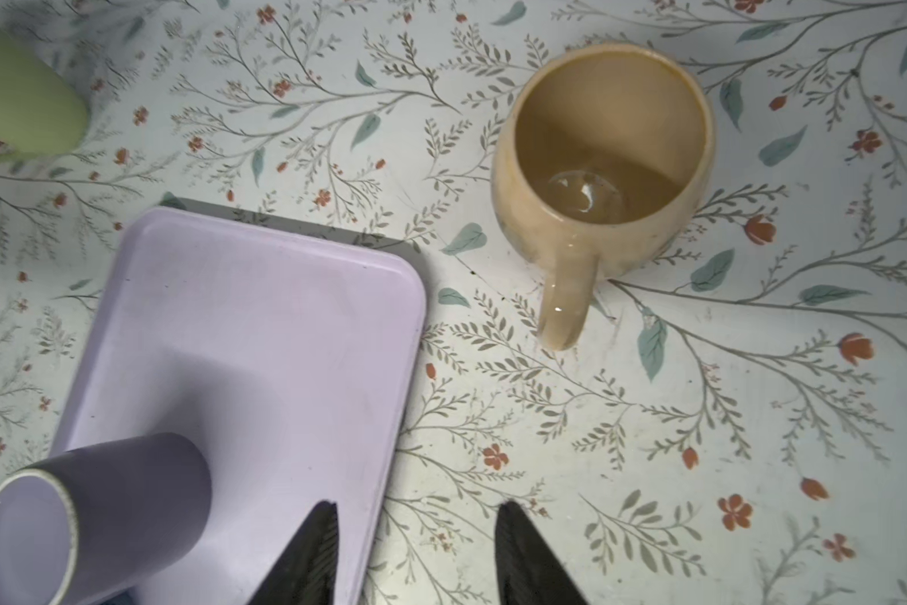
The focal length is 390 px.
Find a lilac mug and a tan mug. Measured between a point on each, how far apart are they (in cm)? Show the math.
Lilac mug: pixel (99, 514), depth ≈ 20.3 cm
Tan mug: pixel (607, 141), depth ≈ 22.3 cm
Offset across the image ≈ 33.7 cm
Depth offset = 22.3 − 20.3 = 2.0 cm
Total distance = √(offset across the image² + depth offset²) = √(33.7² + 2.0²) = 33.8 cm
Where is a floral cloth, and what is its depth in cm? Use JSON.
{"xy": [741, 464], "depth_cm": 21.0}
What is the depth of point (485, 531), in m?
0.23
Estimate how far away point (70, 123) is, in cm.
35.8
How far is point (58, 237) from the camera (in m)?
0.36
